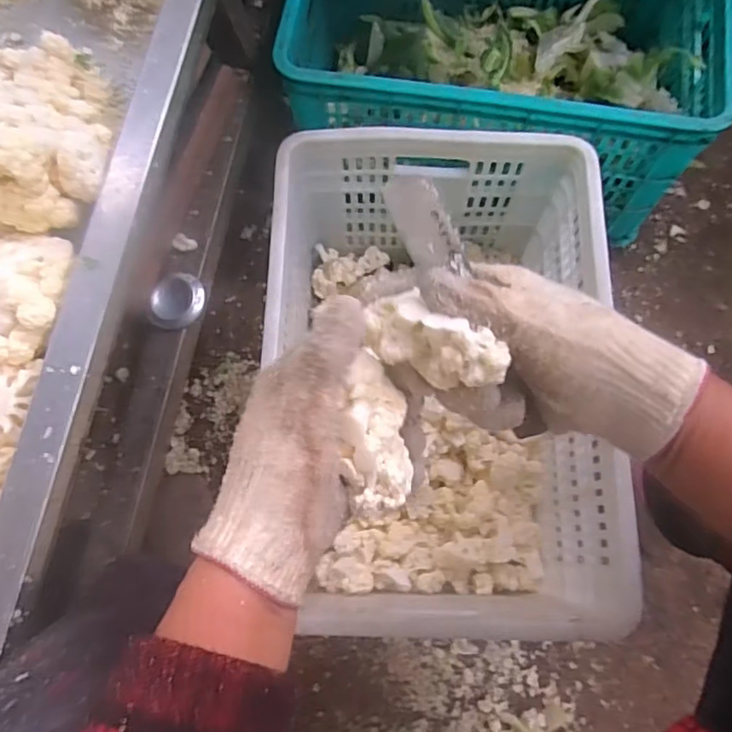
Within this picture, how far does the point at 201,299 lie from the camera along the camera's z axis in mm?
645

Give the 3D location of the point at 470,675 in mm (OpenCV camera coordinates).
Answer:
(129, 381, 745)

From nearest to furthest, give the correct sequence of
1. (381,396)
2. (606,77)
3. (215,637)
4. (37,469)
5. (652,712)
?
(215,637) → (381,396) → (37,469) → (652,712) → (606,77)

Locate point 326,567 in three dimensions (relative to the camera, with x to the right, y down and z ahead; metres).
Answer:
(-0.047, 0.241, 0.724)

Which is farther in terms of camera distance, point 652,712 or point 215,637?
point 652,712

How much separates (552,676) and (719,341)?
0.505 metres

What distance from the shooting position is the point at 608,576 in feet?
1.864

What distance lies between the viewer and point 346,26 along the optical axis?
2.974 ft

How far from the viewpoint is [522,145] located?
67.3 centimetres

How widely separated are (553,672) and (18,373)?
674mm

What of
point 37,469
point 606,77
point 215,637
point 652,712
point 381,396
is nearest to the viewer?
point 215,637

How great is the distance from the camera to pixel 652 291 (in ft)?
2.857

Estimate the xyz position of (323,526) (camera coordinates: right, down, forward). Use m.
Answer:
(-0.022, 0.082, 0.310)

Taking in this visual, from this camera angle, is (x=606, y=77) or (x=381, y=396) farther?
(x=606, y=77)

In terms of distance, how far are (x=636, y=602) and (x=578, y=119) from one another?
505mm

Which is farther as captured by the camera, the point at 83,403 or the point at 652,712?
the point at 652,712

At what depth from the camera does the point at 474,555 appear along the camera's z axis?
2.354 feet

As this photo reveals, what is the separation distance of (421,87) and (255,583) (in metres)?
0.597

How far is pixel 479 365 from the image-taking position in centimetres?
30.3

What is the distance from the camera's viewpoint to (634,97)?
0.804 metres

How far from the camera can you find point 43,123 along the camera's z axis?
455 mm

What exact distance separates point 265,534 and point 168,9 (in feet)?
1.437

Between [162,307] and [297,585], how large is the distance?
413 millimetres
